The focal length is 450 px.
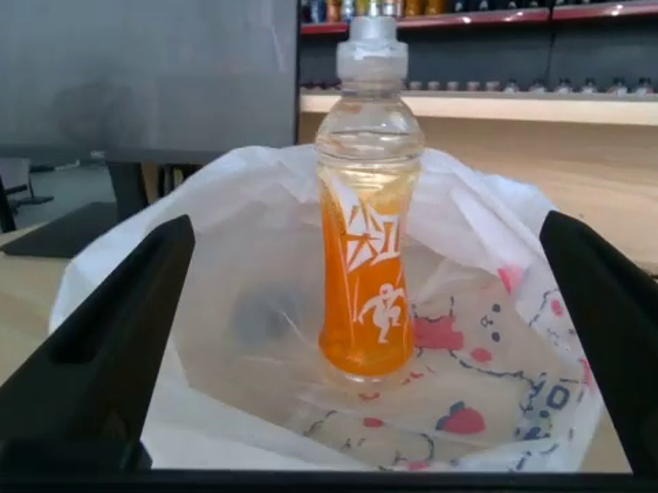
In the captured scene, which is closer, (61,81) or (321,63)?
(61,81)

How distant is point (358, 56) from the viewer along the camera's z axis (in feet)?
0.842

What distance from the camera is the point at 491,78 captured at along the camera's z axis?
188.7 cm

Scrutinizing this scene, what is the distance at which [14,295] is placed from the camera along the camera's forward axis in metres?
0.502

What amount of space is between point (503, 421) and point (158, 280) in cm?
26.9

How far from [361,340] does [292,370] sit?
0.229 ft

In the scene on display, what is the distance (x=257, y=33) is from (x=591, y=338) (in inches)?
20.57

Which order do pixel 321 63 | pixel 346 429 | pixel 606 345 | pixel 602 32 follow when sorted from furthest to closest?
pixel 321 63
pixel 602 32
pixel 346 429
pixel 606 345

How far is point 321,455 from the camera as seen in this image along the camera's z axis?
252 mm

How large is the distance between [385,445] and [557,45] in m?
1.920

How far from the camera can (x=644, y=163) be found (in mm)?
471

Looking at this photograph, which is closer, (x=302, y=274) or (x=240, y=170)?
(x=240, y=170)

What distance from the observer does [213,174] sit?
28.9cm

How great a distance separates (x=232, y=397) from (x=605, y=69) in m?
1.947

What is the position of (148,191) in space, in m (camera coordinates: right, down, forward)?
(-0.285, -0.088, 0.723)

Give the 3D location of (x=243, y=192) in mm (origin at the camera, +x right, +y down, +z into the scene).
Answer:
(-60, -38, 321)

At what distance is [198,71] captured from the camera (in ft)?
1.800

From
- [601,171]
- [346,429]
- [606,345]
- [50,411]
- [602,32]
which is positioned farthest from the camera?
[602,32]

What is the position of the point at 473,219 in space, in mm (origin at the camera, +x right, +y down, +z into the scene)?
(116, -21, 359)

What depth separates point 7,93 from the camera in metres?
0.637

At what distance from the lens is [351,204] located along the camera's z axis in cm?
27.3

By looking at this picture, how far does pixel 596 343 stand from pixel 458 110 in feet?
1.300

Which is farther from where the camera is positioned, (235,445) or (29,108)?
(29,108)
